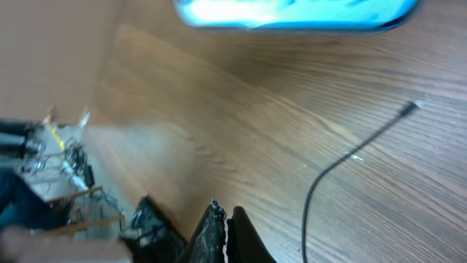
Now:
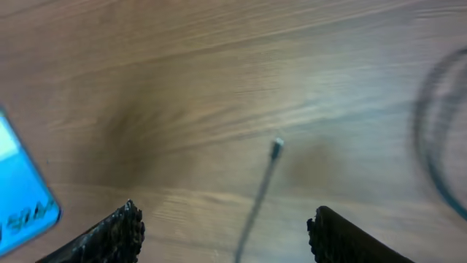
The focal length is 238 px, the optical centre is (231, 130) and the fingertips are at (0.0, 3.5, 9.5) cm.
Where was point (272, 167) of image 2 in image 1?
[395, 123]
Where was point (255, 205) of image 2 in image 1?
[360, 146]
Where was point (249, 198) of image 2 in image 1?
[358, 138]
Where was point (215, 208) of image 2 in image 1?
[322, 132]
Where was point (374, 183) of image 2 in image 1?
out of view
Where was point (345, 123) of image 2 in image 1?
out of view
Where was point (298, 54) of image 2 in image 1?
out of view
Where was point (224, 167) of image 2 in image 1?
[351, 104]
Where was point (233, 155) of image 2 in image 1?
[366, 99]
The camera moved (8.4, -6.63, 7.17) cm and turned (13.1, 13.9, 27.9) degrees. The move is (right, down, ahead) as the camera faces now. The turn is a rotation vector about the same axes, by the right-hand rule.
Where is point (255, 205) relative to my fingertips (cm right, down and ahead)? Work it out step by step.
Match in image 1: (360, 146)
Lens distortion: small
With the camera's turn undone = (360, 146) rotated by (-13.1, -13.9, -27.9) degrees = (301, 151)
Parallax in y = 151 - 205 = -54 px
Pixels from centre = 151 - 130 = 21 px
Depth = (focal length · move down - pixels from centre · move ahead) / parallax = (238 · (-6.63) - 21 · 7.17) / (-54) = (-1577.94 - 150.57) / (-54) = -1728.51 / (-54) = 32.0 cm
Right of the camera = (x - centre x) · depth / focal length = (255 - 231) · 32.0 / 238 = 3.2 cm
Down from the camera = (y - centre y) · depth / focal length = (205 - 130) · 32.0 / 238 = 10.1 cm
From the fingertips = (right, down, depth) - fingertips = (3.2, 10.1, 32.0) - (0.0, 3.5, 9.5) = (3.2, 6.6, 22.5) cm
Between the fingers? no
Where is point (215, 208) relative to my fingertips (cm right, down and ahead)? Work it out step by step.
Match in image 1: (322, 132)
Lens distortion: small
With the camera's turn undone = (322, 132) rotated by (-13.1, -13.9, -27.9) degrees = (266, 156)
Parallax in y = 156 - 208 = -52 px
Pixels from centre = 156 - 130 = 26 px
Depth = (focal length · move down - pixels from centre · move ahead) / parallax = (238 · (-6.63) - 26 · 7.17) / (-52) = (-1577.94 - 186.42) / (-52) = -1764.36 / (-52) = 33.9 cm
Right of the camera = (x - centre x) · depth / focal length = (215 - 231) · 33.9 / 238 = -2.3 cm
Down from the camera = (y - centre y) · depth / focal length = (208 - 130) · 33.9 / 238 = 11.1 cm
From the fingertips = (right, down, depth) - fingertips = (-2.3, 11.1, 33.9) - (0.0, 3.5, 9.5) = (-2.3, 7.6, 24.4) cm
Between the fingers? no
